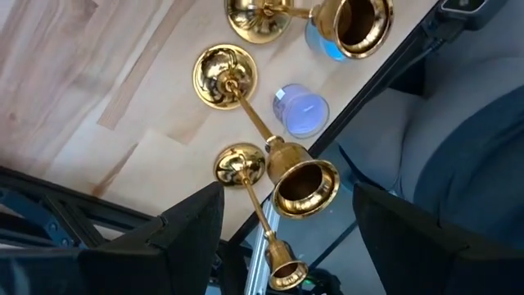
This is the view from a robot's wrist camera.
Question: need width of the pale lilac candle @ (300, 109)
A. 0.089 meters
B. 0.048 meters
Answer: B

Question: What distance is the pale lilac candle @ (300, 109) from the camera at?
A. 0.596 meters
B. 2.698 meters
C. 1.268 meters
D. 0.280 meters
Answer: D

